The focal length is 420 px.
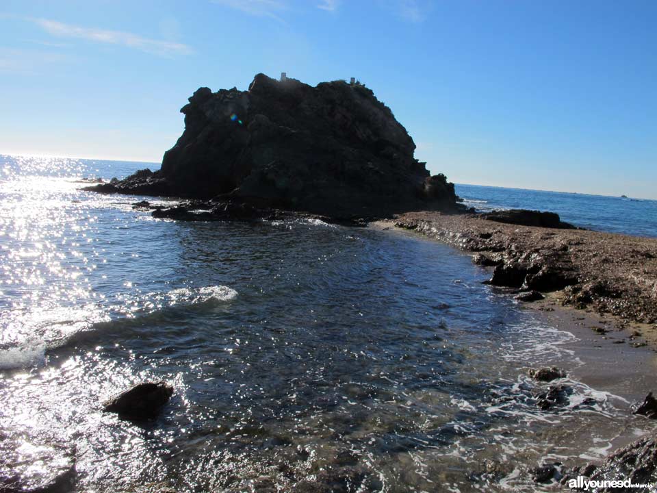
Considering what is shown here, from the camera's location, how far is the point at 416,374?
9539 millimetres

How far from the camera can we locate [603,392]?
8.62 metres

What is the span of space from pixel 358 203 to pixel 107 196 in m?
36.9

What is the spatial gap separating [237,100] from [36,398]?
175 ft

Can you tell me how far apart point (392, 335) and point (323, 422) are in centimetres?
504

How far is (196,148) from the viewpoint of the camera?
5672 centimetres

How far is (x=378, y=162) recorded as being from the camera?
5500cm

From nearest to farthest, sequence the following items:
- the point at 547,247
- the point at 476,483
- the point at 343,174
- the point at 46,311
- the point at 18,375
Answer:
the point at 476,483 → the point at 18,375 → the point at 46,311 → the point at 547,247 → the point at 343,174

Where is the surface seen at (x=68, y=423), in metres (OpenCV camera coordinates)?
(-4.53, 3.07, 7.32)

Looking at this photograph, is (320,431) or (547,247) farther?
(547,247)

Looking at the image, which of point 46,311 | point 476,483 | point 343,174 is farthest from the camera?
point 343,174

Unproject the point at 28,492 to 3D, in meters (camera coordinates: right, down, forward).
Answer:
(-4.05, 3.32, 5.68)

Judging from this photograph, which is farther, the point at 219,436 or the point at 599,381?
the point at 599,381

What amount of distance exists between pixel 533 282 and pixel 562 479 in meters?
13.0

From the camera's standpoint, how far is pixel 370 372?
9586mm

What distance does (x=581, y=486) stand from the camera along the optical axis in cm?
559

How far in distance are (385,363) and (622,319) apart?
8.13m

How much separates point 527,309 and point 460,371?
21.8 feet

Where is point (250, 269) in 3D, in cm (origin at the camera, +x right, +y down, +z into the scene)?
(-378, 111, 2033)

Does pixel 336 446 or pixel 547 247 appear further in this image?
pixel 547 247

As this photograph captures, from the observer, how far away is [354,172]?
50562 millimetres

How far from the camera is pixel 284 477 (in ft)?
19.7

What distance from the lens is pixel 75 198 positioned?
56500 mm
